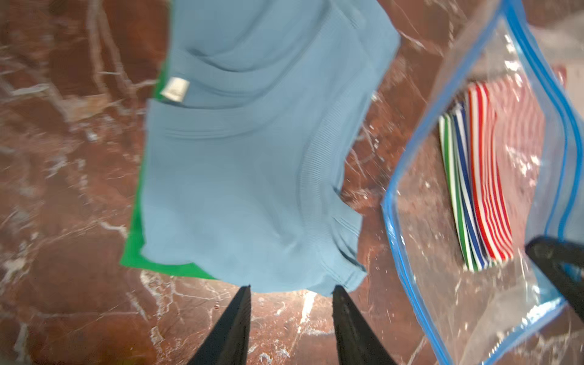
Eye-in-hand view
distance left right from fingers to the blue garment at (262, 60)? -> 0.9 in to the left
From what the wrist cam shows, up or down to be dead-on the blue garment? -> up
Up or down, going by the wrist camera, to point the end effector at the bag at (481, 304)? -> down
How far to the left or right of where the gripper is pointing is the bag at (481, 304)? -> 10.6 in to the right
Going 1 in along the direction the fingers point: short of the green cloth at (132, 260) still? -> yep
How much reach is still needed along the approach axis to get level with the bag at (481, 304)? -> ~4.8 in
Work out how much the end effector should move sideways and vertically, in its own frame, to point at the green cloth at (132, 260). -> 5.7 in to the left and 2.2 in down
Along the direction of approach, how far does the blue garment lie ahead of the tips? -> ~5.0 in
